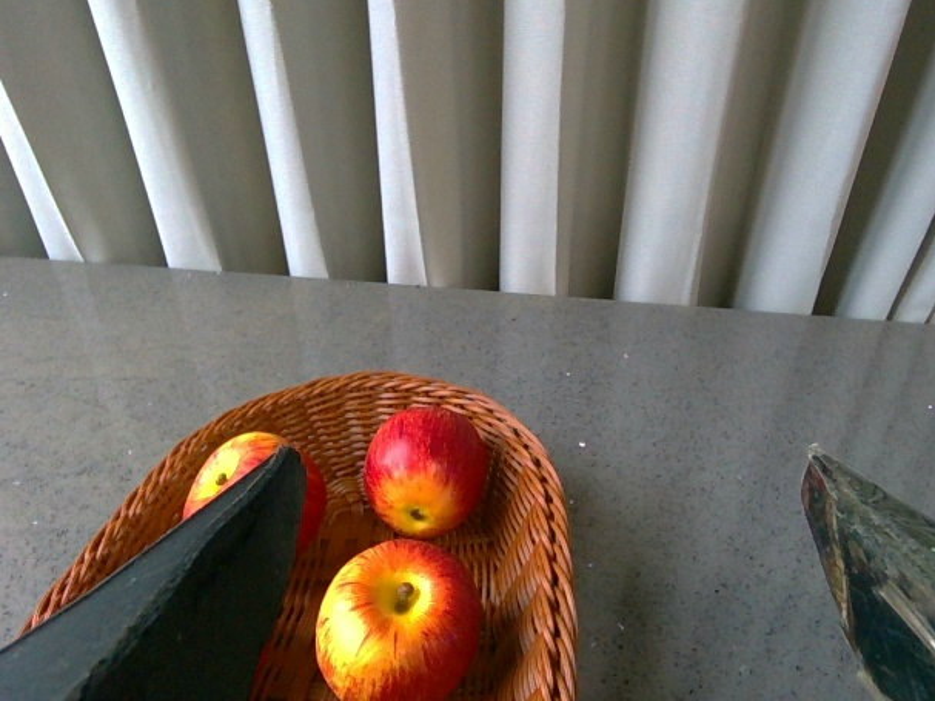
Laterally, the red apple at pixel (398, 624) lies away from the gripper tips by 5 cm to the left.
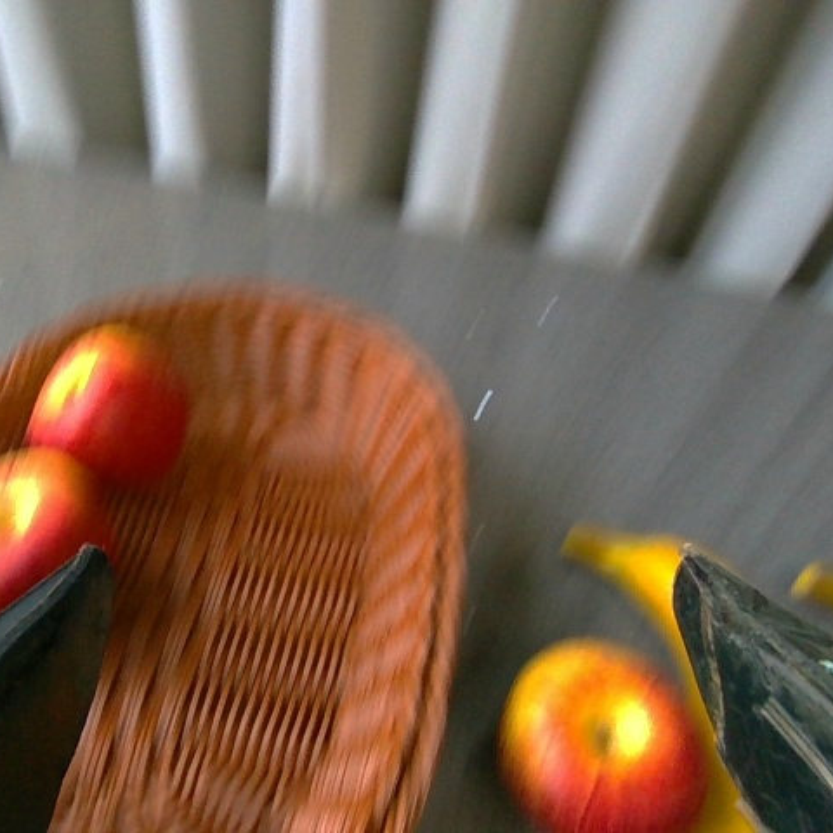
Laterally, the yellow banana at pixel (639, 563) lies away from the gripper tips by 15 cm to the right.
